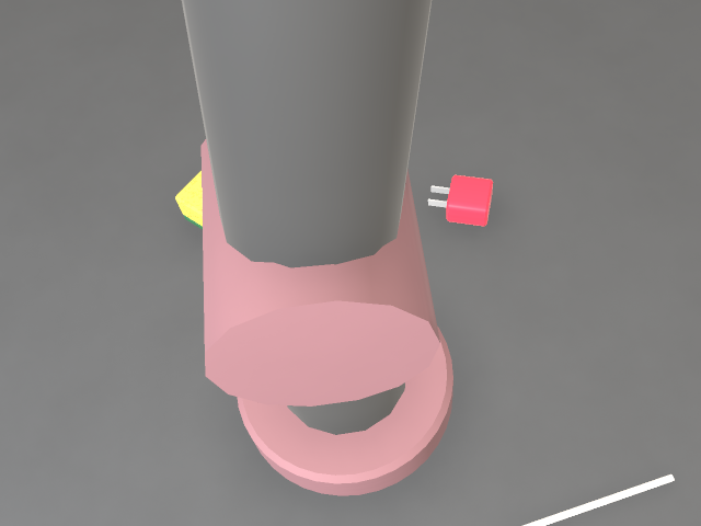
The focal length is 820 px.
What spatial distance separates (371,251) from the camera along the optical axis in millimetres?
346

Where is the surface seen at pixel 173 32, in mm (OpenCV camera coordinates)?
(-166, -217, 767)

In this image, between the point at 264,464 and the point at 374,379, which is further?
the point at 264,464

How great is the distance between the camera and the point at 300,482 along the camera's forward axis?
0.52 m

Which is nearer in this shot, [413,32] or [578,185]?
[413,32]

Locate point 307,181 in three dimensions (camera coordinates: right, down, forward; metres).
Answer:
(-0.015, -0.029, 0.291)

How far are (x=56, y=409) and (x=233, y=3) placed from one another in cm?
42.7

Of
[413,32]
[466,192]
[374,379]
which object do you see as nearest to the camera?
[413,32]

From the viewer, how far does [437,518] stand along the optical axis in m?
0.51

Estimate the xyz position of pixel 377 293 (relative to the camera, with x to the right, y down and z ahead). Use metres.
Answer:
(0.011, 0.013, 0.339)

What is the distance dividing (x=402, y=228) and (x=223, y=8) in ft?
0.54

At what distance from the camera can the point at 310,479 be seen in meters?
0.50

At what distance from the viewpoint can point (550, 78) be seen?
692 mm

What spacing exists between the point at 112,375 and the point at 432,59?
0.38m

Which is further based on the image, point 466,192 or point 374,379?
point 466,192

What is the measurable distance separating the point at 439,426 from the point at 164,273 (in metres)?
0.25

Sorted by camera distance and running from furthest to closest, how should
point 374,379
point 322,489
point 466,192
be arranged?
point 466,192 → point 322,489 → point 374,379

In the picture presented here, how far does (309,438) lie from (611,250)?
0.865 ft

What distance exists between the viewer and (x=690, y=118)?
2.151ft

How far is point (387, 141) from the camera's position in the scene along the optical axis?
0.29 m

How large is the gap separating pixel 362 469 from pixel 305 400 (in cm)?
10.6

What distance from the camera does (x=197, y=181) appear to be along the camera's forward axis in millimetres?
634

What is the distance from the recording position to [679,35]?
0.70 m
